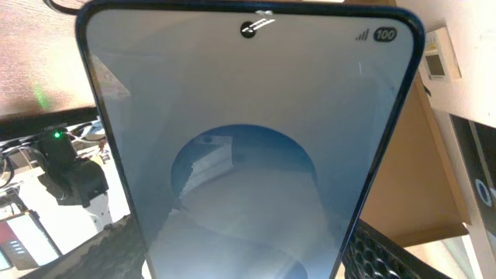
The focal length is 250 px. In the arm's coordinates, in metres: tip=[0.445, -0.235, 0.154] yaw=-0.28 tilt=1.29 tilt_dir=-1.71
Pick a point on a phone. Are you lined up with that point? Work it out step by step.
Phone: at (250, 90)
Spot straight below the gripper: (245, 229)
Error right in the picture ≈ 0.023 m
Error up in the picture ≈ 0.028 m
Picture right, in the arm's axes = (cos(yaw), sin(yaw)) = (cos(-0.28), sin(-0.28)) = (0.961, -0.276)
Picture up, in the arm's axes = (-sin(yaw), cos(yaw)) = (0.276, 0.961)
Move = error right * picture right + error up * picture up = 0.023 * (0.961, -0.276) + 0.028 * (0.276, 0.961) = (0.030, 0.021) m
Goal = tip + move = (0.445, -0.235) + (0.030, 0.021) = (0.475, -0.214) m
Distance to move = sqrt(0.030^2 + 0.021^2) = 0.037 m
Lined up (within 0.02 m)? 0.037 >= 0.02, so no
